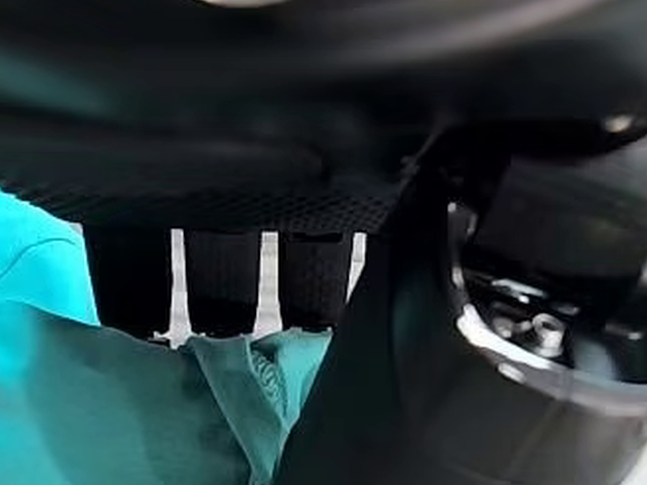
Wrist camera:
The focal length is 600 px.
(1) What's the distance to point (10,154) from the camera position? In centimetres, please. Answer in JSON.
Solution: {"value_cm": 6.1}
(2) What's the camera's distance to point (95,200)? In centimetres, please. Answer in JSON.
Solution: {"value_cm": 7.7}
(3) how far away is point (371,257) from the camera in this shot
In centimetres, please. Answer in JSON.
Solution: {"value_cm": 6.6}
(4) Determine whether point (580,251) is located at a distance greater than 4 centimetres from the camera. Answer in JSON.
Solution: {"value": true}
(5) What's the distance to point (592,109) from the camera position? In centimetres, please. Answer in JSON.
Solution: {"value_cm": 5.8}
